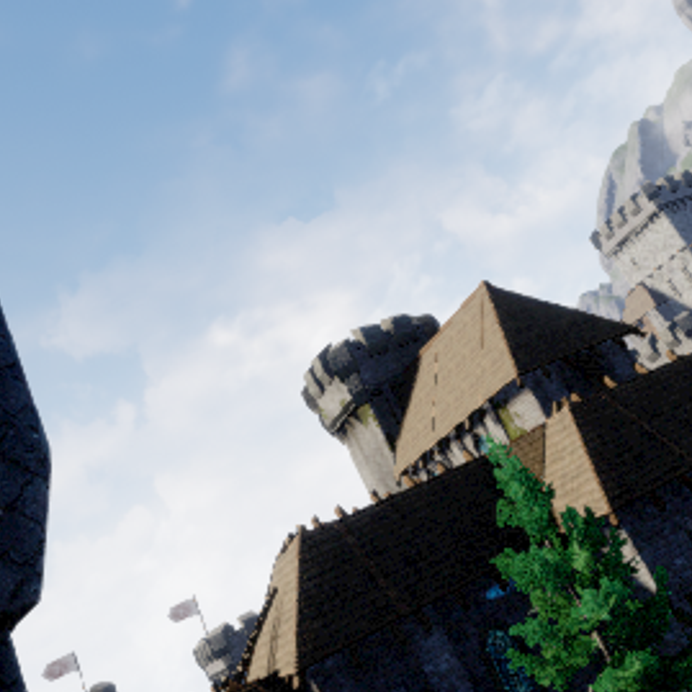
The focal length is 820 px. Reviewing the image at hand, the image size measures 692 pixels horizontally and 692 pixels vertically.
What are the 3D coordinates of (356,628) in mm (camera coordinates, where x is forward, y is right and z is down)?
(22781, 260, 7465)

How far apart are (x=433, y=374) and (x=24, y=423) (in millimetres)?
41758

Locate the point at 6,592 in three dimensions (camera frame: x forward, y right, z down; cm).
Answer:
(361, -145, 104)

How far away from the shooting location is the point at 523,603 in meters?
24.9

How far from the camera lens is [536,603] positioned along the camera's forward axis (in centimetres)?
1940

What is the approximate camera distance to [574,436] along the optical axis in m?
25.5

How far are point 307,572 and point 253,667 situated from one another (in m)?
5.14

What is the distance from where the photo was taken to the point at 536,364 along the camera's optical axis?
3541cm

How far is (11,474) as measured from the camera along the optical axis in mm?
3842

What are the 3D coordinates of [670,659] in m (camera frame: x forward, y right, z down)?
(18.28, 6.90, 6.60)

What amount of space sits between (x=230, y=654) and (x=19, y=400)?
69343 millimetres

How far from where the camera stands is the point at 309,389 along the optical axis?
53.9m

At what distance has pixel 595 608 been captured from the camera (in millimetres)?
17004

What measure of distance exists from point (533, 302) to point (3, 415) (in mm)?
37057

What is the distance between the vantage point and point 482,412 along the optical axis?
38154 mm

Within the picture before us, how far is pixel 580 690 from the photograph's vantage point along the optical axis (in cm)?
2407
